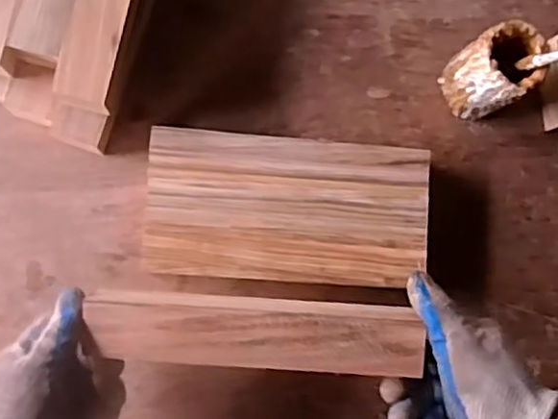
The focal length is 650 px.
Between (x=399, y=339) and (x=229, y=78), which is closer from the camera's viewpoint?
(x=399, y=339)

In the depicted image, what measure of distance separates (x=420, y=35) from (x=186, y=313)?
372 mm

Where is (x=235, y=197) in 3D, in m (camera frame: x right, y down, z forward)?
(-0.038, -0.010, 0.570)

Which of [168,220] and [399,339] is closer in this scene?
[399,339]

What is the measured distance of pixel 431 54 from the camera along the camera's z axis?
65.5 centimetres

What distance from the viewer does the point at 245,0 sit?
630 millimetres

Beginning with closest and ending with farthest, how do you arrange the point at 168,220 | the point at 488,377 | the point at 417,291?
the point at 488,377 → the point at 417,291 → the point at 168,220

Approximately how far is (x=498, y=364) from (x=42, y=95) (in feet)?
1.375

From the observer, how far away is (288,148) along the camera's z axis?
0.581m

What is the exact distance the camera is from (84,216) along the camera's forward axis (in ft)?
1.935

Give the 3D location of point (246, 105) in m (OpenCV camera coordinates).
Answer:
(-0.031, -0.100, 0.628)

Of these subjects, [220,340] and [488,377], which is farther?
[220,340]

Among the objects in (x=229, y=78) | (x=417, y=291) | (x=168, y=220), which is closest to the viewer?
(x=417, y=291)

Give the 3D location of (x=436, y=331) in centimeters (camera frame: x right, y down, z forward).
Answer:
(11.1, 8.5, 46.0)

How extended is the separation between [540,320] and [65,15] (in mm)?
515

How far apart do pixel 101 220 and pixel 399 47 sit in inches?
13.19

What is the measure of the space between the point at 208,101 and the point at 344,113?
0.131 m

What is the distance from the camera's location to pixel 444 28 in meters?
0.655

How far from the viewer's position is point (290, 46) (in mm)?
634

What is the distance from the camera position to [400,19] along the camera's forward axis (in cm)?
65.2

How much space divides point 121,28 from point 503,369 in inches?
15.24

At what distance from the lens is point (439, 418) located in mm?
507

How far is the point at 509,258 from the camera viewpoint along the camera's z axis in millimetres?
637
